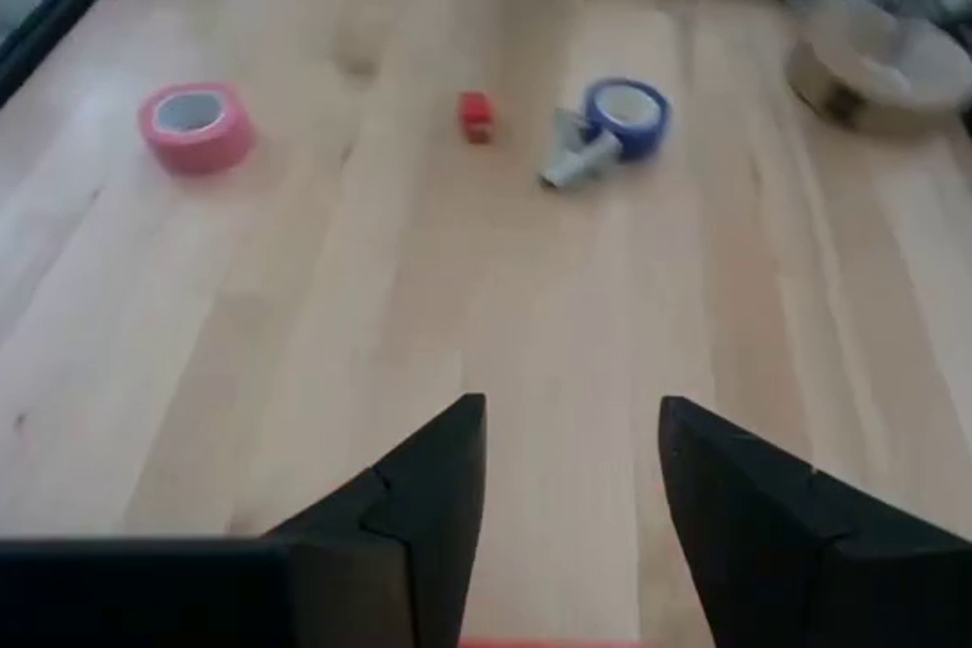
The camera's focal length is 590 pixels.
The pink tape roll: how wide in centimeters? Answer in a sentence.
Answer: The span of the pink tape roll from edge to edge is 5.9 cm.
